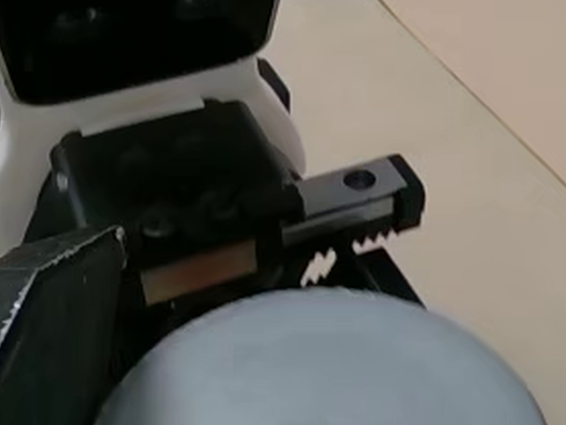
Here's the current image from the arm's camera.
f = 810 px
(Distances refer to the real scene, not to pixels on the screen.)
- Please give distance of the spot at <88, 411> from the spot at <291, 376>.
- 0.021 metres
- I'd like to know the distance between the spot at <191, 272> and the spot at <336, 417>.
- 0.049 metres
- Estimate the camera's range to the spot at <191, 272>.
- 0.126 metres
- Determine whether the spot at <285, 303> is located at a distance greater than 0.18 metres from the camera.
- no
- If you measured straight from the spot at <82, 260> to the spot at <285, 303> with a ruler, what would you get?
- 0.023 metres
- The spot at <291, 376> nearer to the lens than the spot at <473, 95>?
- yes
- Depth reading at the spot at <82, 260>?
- 0.087 metres
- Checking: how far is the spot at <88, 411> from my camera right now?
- 0.086 metres
